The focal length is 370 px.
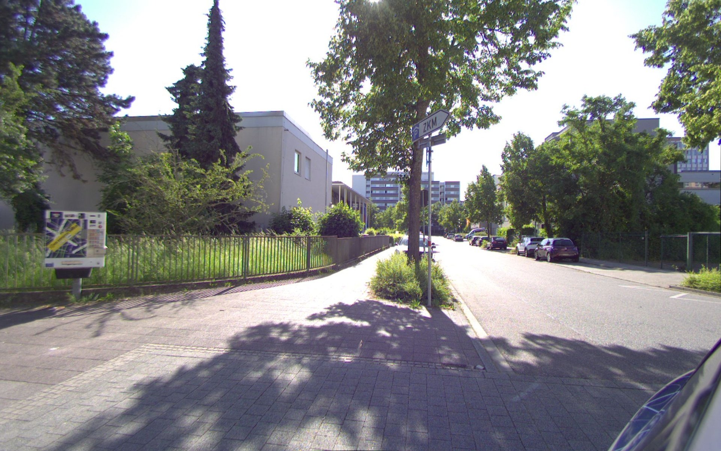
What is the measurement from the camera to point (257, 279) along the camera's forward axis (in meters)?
9.85

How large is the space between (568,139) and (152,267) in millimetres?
29740

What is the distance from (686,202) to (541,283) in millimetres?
24080

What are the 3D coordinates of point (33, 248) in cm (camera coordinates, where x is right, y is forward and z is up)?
(-706, 816, -59)

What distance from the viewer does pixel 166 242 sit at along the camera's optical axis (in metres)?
10.2

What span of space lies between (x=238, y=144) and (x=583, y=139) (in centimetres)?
2471

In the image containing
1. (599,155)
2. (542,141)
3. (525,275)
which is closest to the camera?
(525,275)

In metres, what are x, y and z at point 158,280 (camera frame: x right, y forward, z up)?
(-4.57, 8.63, -1.31)

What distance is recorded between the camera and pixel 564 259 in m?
24.0

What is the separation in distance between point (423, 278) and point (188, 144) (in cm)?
1494

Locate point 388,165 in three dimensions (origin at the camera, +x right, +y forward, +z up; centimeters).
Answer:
(112, 1268, 183)

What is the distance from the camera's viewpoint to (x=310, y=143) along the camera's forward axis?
2734 cm

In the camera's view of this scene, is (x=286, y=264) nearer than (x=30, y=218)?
Yes

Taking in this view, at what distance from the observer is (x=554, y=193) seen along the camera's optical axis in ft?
96.0

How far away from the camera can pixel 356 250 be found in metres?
18.4

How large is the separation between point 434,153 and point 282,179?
1557cm

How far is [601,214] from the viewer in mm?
27491

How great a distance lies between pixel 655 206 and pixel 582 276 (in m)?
19.3

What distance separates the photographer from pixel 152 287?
805 centimetres

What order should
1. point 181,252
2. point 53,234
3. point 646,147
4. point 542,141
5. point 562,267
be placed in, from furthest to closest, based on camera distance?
point 542,141 → point 646,147 → point 562,267 → point 181,252 → point 53,234

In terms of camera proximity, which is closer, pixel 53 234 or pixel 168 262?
pixel 53 234

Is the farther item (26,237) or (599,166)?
(599,166)

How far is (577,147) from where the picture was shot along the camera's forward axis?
99.7 ft
